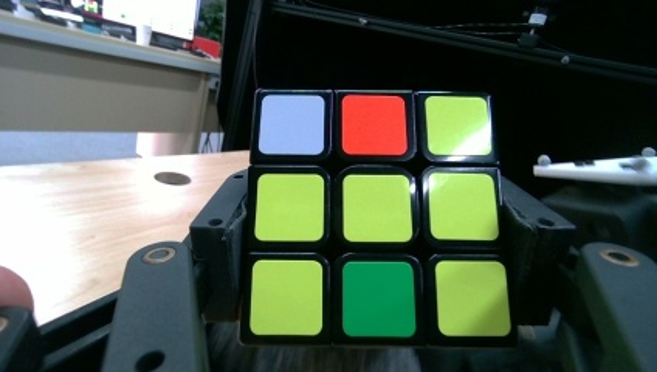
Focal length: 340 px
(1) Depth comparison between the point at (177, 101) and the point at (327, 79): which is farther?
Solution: the point at (177, 101)
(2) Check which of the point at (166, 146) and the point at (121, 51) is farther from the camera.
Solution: the point at (166, 146)
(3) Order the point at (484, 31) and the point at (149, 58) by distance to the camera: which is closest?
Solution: the point at (484, 31)
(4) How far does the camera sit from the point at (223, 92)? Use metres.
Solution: 1.60 m
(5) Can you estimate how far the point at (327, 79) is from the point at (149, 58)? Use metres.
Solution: 0.81 m
